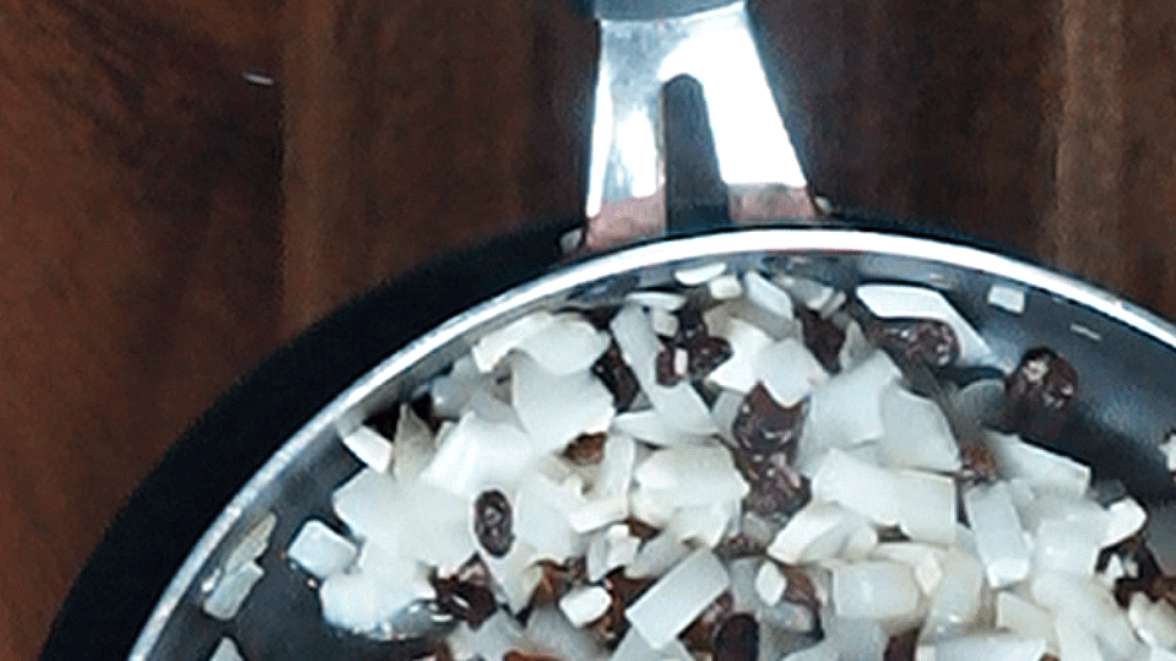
Input: From where this photo was taken, how far away is the diced white onion piece near [888, 496]? Tell me briefly.
Output: 80.2 cm or so.
Input: If I'm looking through this camera, how far away is the surface at [1132, 410]? Answer in a sentence.
Output: It's 80.5 cm away.
Input: Estimate depth: the surface at [4, 337]. Answer in a sentence.
Output: The depth is 87.8 cm.
Input: How far back from the lens is the surface at [209, 98]? Answer in a sentence.
Output: That's 89.9 cm.
Input: Judging from the image, how far is the surface at [1132, 410] from the diced white onion piece near [888, 496]? Tell me briefly.
Output: roughly 5.1 cm
Input: Give the depth of the surface at [1103, 187] relative to the camera. Tell me briefly.
Output: Close to 90.4 cm.
